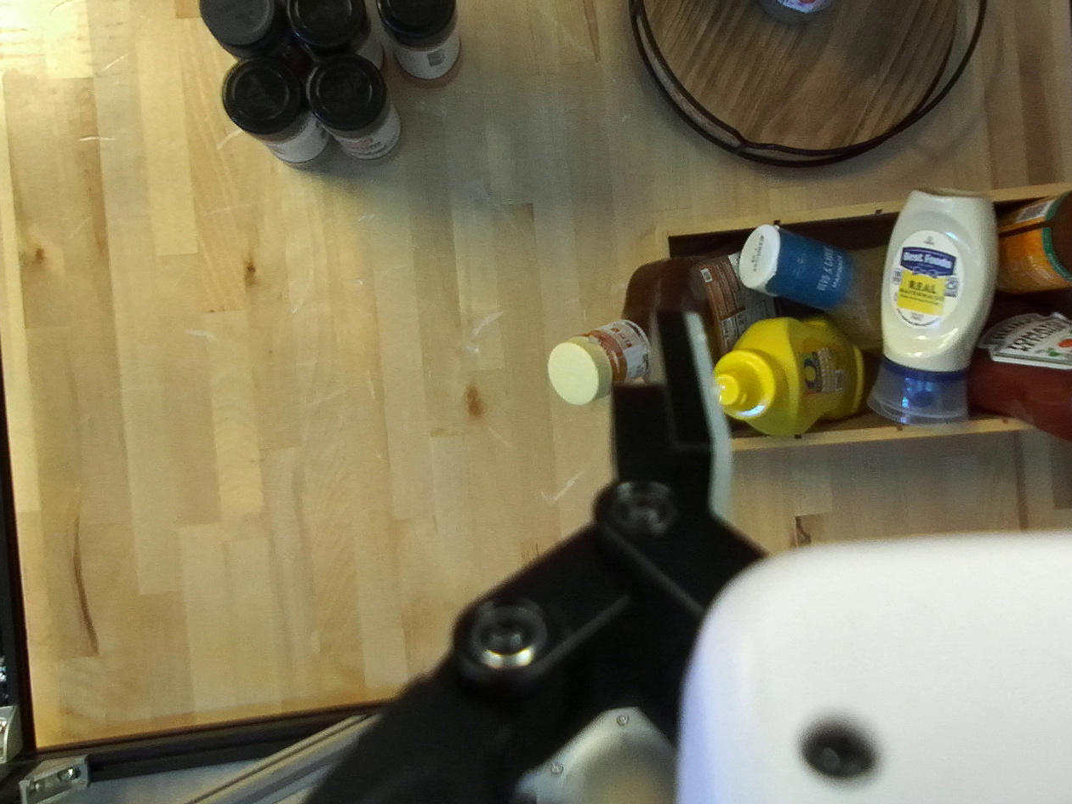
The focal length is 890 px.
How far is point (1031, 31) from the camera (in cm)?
66.1
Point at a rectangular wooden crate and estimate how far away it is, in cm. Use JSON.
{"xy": [857, 225], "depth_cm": 57.2}
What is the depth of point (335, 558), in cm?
60.9
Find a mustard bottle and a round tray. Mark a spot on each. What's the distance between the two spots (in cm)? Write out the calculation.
Mustard bottle: pixel (789, 381), depth: about 52.2 cm
Round tray: pixel (806, 90), depth: about 61.6 cm
Offset in the image plane: about 19.8 cm
Depth offset = 61.6 - 52.2 = 9.4 cm
Distance = sqrt(offset in the image plane^2 + depth offset^2) = sqrt(19.8^2 + 9.4^2) = 21.9 cm
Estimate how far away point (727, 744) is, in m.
0.08
